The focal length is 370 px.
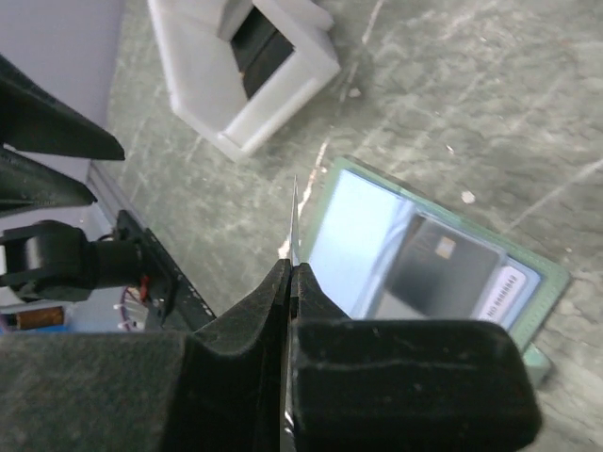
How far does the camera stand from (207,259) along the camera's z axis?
1.319 feet

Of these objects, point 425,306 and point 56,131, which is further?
point 425,306

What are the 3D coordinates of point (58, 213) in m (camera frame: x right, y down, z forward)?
(-0.474, -0.019, 0.697)

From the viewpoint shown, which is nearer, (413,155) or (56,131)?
(56,131)

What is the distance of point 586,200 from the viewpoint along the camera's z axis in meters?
0.171

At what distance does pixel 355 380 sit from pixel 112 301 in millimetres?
667

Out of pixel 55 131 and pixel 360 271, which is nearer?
pixel 55 131

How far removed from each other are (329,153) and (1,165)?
195 millimetres

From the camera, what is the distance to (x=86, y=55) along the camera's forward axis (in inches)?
23.42

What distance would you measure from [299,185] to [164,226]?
250 mm

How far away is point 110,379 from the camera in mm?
31

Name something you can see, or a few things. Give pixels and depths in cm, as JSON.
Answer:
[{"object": "dark card", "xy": [433, 268], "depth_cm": 21.8}]

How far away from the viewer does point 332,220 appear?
0.274 meters

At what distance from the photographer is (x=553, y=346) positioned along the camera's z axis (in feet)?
0.589

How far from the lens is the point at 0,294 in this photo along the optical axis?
375 millimetres

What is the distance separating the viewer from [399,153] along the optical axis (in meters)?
0.239

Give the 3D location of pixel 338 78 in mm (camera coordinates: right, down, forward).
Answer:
(22, -108, 275)

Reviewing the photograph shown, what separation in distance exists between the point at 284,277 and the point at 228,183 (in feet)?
0.884
